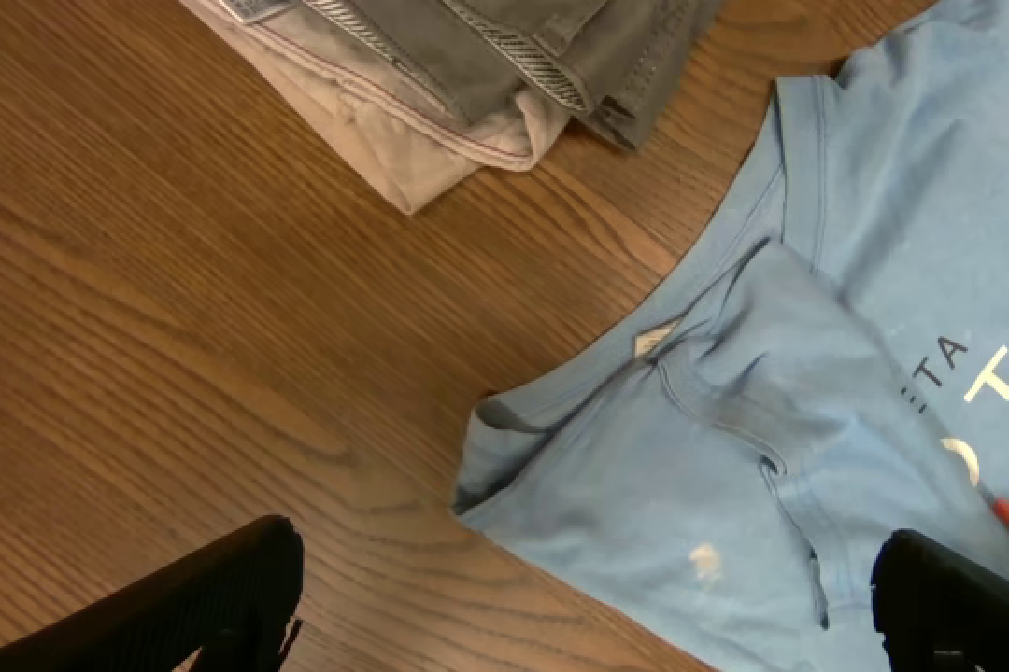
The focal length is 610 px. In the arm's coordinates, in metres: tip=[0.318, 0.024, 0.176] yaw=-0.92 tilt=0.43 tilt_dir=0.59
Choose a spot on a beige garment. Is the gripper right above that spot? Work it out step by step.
Beige garment: at (359, 101)
Going straight down, the gripper lands at: (578, 400)
Error right in the picture ~ -0.093 m
Error up in the picture ~ 0.126 m
Picture right, in the arm's axes = (cos(yaw), sin(yaw)) = (cos(-0.92), sin(-0.92)) = (0.606, -0.796)
Picture up, in the arm's axes = (-sin(yaw), cos(yaw)) = (0.796, 0.606)
Move = error right * picture right + error up * picture up = -0.093 * (0.606, -0.796) + 0.126 * (0.796, 0.606) = (0.044, 0.150) m
Target = tip + move = (0.318, 0.024) + (0.044, 0.150) = (0.362, 0.174) m
Distance to move = sqrt(0.044**2 + 0.150**2) = 0.156 m
Lined up (within 0.02 m)? 0.156 >= 0.02, so no
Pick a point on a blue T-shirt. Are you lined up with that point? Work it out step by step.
Blue T-shirt: at (895, 364)
Going straight down, the gripper lands at: (578, 400)
Error right in the picture ~ 0.145 m
Error up in the picture ~ 0.019 m
Picture right, in the arm's axes = (cos(yaw), sin(yaw)) = (cos(-0.92), sin(-0.92)) = (0.606, -0.796)
Picture up, in the arm's axes = (-sin(yaw), cos(yaw)) = (0.796, 0.606)
Move = error right * picture right + error up * picture up = 0.145 * (0.606, -0.796) + 0.019 * (0.796, 0.606) = (0.103, -0.104) m
Target = tip + move = (0.318, 0.024) + (0.103, -0.104) = (0.421, -0.080) m
Distance to move = sqrt(0.103**2 + (-0.104)**2) = 0.146 m
Lined up (within 0.02 m)? 0.146 >= 0.02, so no
